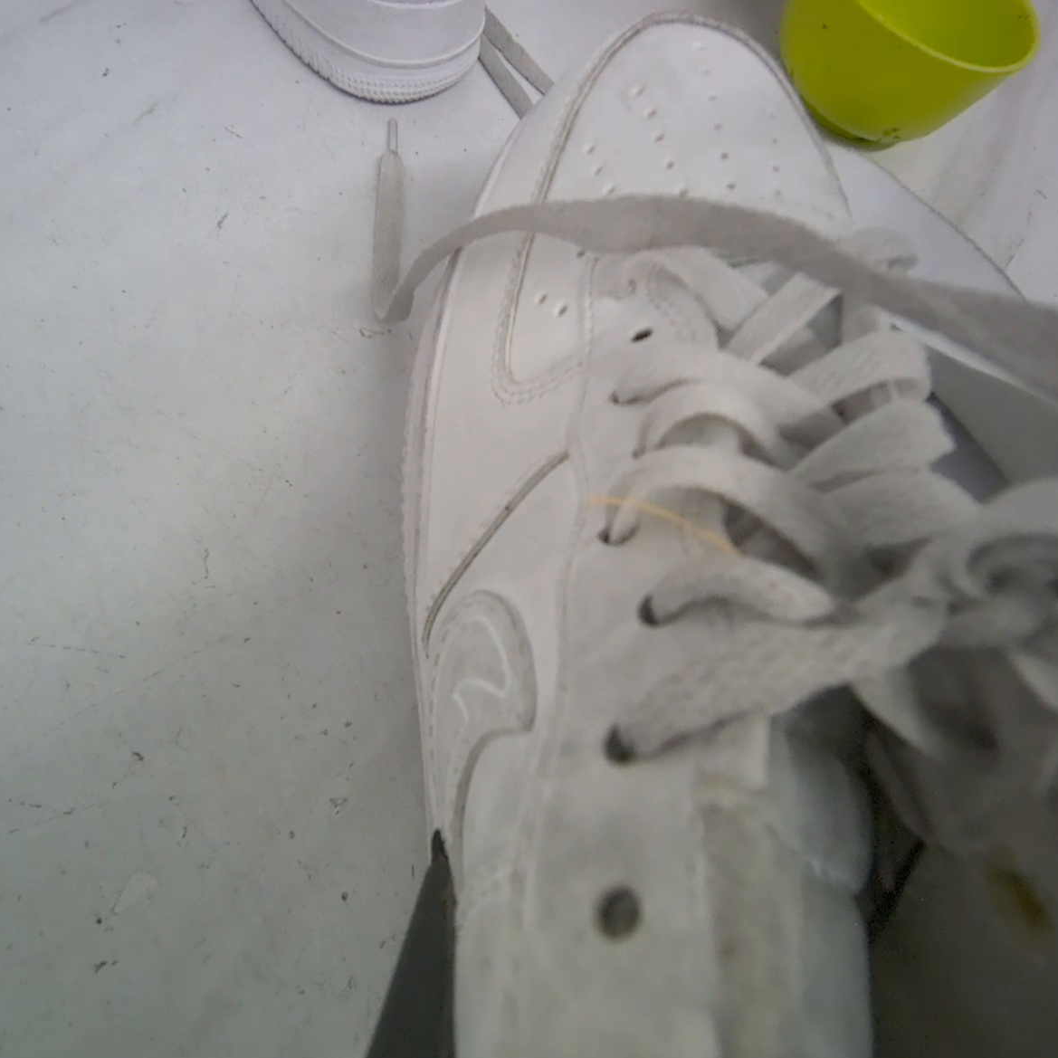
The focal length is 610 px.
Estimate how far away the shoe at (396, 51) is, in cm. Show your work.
Actual span ≈ 7.0 cm
Edge pixels: (292, 51), (477, 51)
Apparent span = 477 − 292 = 185 px
Depth = focal length × actual span / apparent span = 610 × 7.0 / 185 = 23.1 cm
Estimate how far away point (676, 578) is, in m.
0.065
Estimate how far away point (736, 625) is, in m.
0.062
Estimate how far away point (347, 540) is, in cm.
17.5
